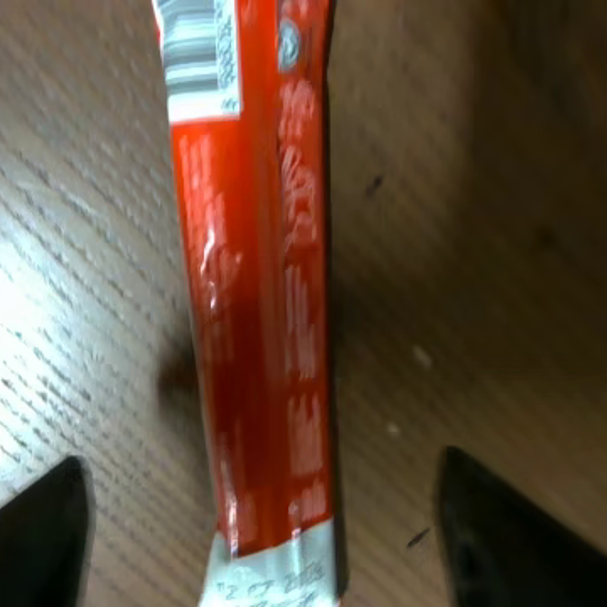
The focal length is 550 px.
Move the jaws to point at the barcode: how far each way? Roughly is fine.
1 cm to the left; 7 cm up
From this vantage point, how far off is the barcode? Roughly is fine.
~8 cm
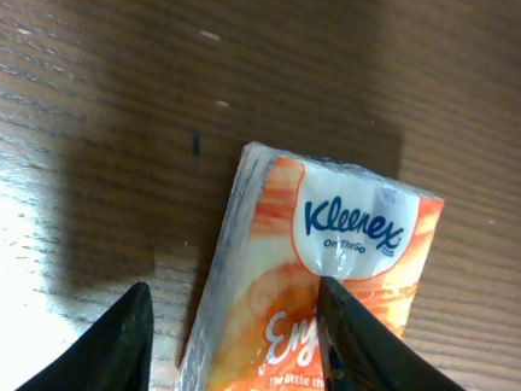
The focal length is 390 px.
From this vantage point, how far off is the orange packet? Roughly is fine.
~9 cm
